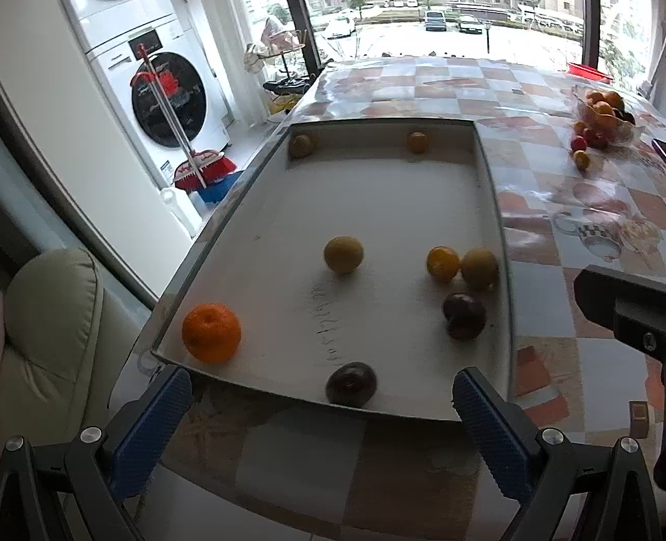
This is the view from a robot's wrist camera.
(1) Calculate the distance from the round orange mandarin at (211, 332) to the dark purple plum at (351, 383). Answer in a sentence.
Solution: Between the round orange mandarin at (211, 332) and the dark purple plum at (351, 383), the distance is 8.6 centimetres.
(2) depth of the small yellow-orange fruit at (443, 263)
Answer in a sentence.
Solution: Looking through the camera, the small yellow-orange fruit at (443, 263) is about 19.3 centimetres away.
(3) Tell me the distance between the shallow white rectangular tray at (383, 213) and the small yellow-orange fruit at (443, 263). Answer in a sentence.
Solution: Measured point to point, the shallow white rectangular tray at (383, 213) and the small yellow-orange fruit at (443, 263) are 8.6 centimetres apart.
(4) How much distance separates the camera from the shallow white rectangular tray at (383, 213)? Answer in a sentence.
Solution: The camera depth at the shallow white rectangular tray at (383, 213) is 26.1 centimetres.
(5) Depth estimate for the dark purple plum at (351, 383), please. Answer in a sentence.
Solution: Along the camera's viewing axis, the dark purple plum at (351, 383) is 15.3 centimetres out.
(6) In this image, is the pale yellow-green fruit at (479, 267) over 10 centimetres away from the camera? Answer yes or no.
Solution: yes
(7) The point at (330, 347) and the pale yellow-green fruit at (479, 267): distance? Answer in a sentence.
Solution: The vector from the point at (330, 347) to the pale yellow-green fruit at (479, 267) has a length of 10.6 centimetres.
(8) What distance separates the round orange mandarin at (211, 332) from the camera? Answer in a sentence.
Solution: The round orange mandarin at (211, 332) is at a depth of 17.5 centimetres.
